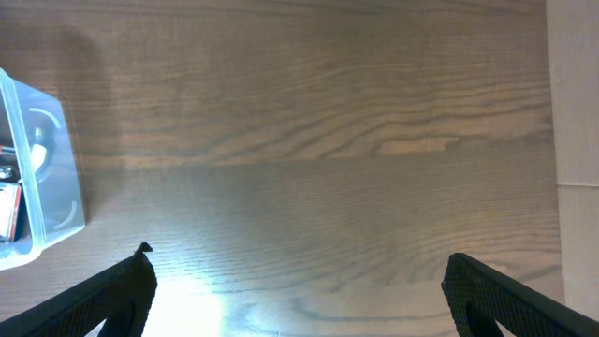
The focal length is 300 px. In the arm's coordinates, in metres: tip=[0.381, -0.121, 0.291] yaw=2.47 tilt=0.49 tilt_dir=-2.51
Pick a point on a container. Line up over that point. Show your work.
Container: pixel (59, 193)
Going straight down, the gripper lands at: (265, 204)
Gap right in the picture: about -0.225 m
Gap up in the picture: about 0.015 m
Picture right, in the arm's axes = (cos(yaw), sin(yaw)) = (cos(2.47), sin(2.47)) = (-0.783, 0.622)
Picture up, in the arm's axes = (-sin(yaw), cos(yaw)) = (-0.622, -0.783)
Move = gap right * picture right + gap up * picture up = -0.225 * (-0.783, 0.622) + 0.015 * (-0.622, -0.783) = (0.167, -0.152) m
New position = tip + move = (0.381, -0.121) + (0.167, -0.152) = (0.548, -0.273) m
Distance to move = sqrt(0.167^2 + (-0.152)^2) = 0.226 m
Lined up before moving (within 0.02 m)? 0.226 >= 0.02, so no
